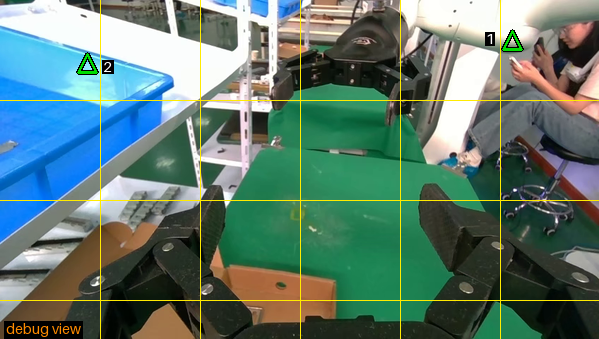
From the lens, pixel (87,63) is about 17 in away.
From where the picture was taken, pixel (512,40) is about 20 in away.
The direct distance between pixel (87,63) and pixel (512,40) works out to 26 in.
